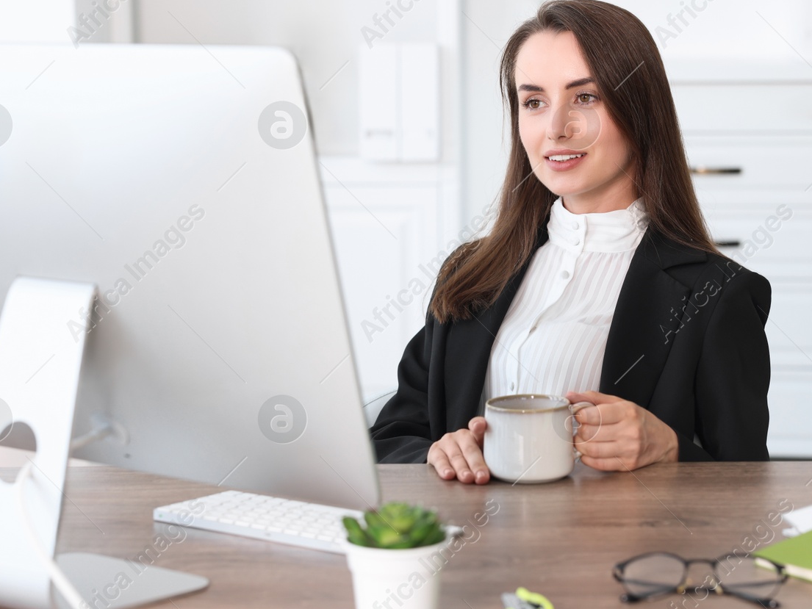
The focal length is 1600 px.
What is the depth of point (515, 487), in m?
1.56
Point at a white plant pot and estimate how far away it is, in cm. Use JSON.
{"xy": [397, 596], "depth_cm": 117.3}
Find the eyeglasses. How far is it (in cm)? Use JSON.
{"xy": [717, 579], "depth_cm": 128.5}
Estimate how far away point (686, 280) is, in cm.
194.0
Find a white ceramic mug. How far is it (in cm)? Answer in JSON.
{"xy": [530, 437], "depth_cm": 155.4}
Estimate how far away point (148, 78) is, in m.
1.21
